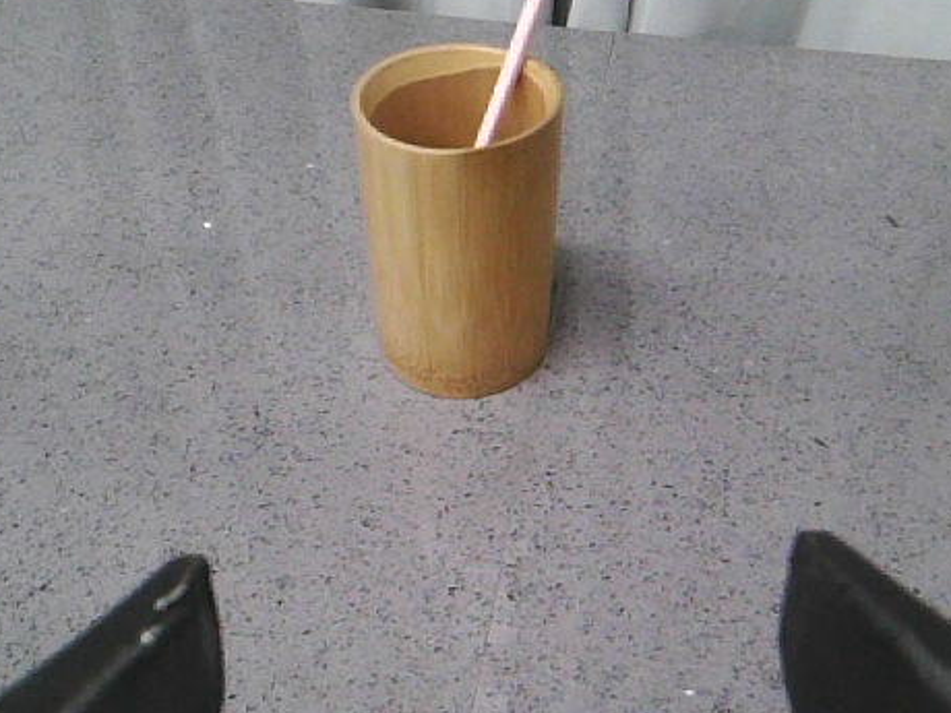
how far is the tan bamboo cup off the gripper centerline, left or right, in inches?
Left 0.7 in
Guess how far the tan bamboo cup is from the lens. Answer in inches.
14.7 in
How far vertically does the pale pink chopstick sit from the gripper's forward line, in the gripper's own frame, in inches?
Up 1.5 in
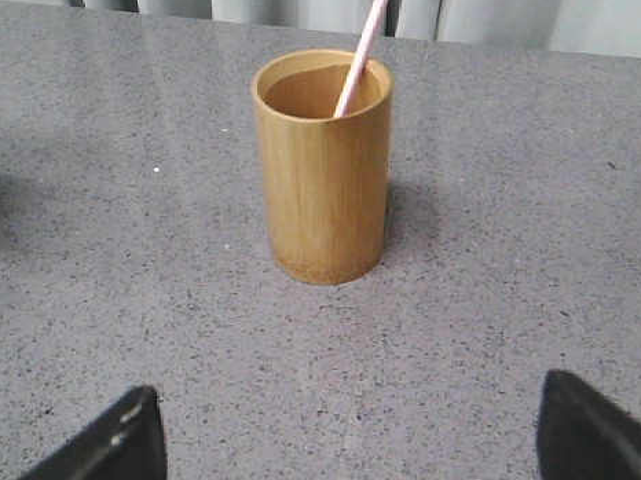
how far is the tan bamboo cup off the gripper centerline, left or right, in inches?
Left 0.7 in
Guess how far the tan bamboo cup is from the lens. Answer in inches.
14.7 in
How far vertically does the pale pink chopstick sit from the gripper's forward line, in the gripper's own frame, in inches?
Up 0.9 in
